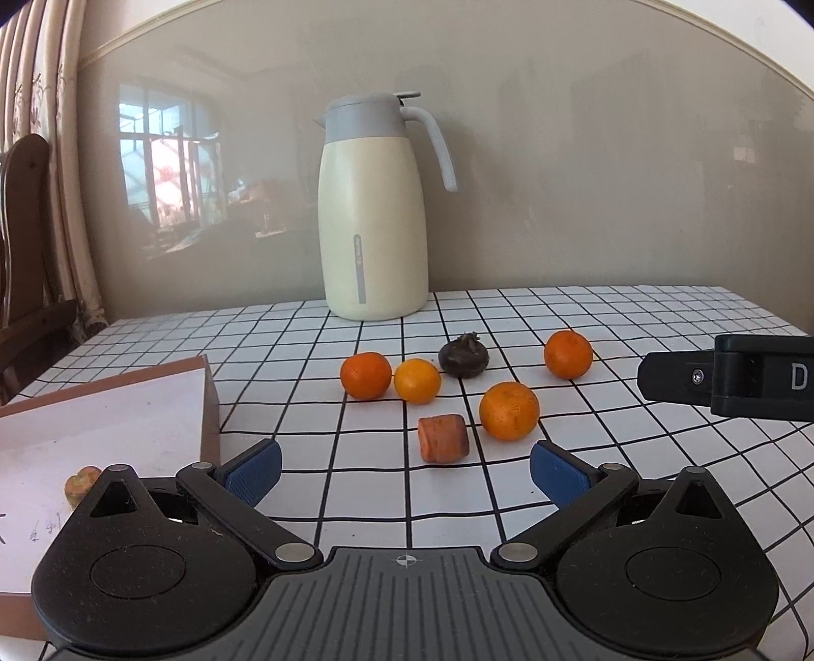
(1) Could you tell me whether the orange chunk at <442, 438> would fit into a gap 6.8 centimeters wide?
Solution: Yes.
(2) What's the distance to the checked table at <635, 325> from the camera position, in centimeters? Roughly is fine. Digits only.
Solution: 41
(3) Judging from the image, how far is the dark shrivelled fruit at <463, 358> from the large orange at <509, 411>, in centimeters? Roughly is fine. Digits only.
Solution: 9
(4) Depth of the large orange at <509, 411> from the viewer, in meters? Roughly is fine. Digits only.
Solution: 0.23
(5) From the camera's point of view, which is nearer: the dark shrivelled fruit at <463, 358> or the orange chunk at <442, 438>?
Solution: orange chunk
